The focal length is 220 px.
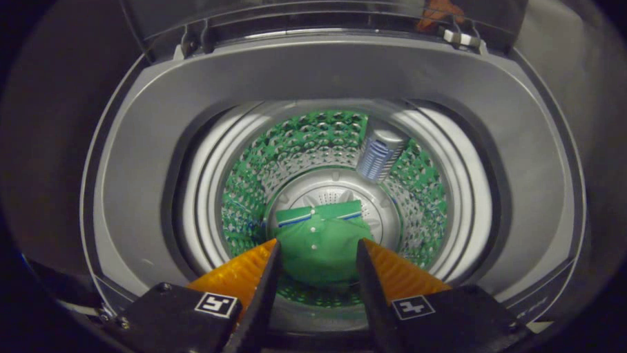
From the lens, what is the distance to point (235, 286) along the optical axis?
86 millimetres

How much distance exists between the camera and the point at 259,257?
0.406ft

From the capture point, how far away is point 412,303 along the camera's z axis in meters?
0.063

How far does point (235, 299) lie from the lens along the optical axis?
69 mm

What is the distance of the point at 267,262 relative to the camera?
0.387 ft

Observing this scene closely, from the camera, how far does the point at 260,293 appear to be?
8.3 centimetres
